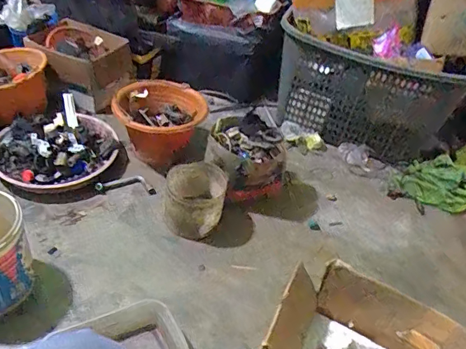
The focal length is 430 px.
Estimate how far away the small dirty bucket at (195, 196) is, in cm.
106.0
